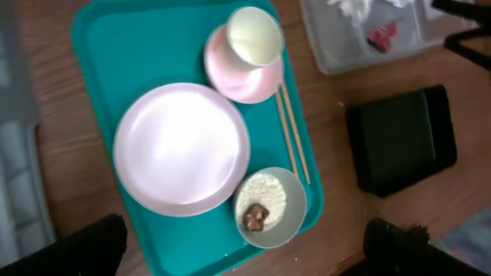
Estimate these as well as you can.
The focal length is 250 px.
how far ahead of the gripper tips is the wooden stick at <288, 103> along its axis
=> about 34.7 centimeters
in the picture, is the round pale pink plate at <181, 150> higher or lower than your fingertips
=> higher
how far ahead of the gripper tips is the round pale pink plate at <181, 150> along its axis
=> about 24.6 centimeters
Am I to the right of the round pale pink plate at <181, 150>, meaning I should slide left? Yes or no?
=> yes
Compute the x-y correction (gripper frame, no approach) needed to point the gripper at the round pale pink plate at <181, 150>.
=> 9.3 centimeters to the left, 10.2 centimeters down
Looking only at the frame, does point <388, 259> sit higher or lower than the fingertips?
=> lower
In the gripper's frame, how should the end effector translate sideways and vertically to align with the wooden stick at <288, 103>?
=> 7.4 centimeters to the right, 6.5 centimeters down
